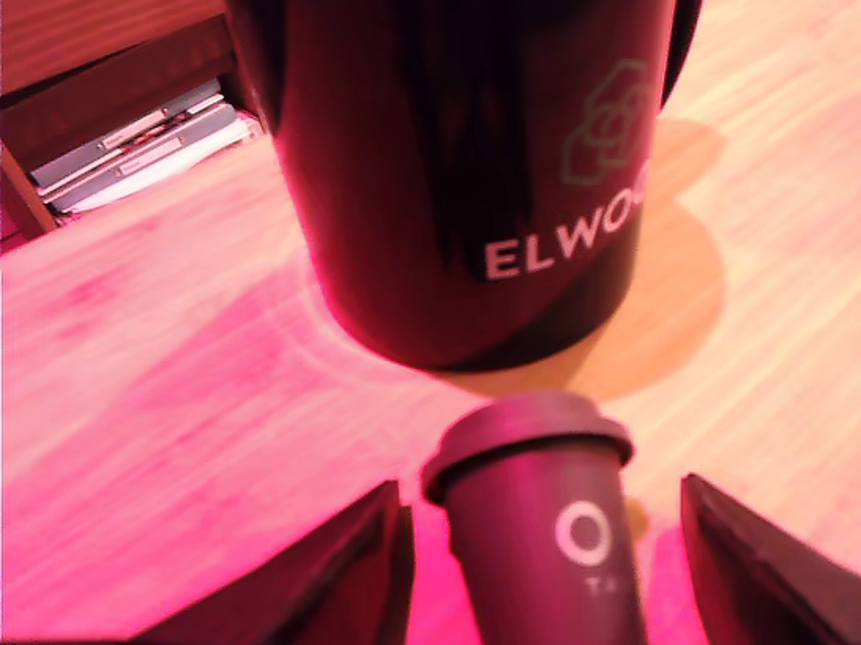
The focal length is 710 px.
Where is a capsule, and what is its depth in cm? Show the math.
Pixel: (544, 565)
Edges: (460, 565), (633, 550)
Size in pixels = √((633 - 460)² + (565 - 550)²) = 174 px
Real size ≈ 2.6 cm
Distance from the camera = focal length × real size / size in pixels = 710 × 2.6 / 174 = 10.6 cm
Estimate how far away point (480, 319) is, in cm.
14.6
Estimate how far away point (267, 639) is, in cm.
7.8
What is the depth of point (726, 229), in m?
0.187
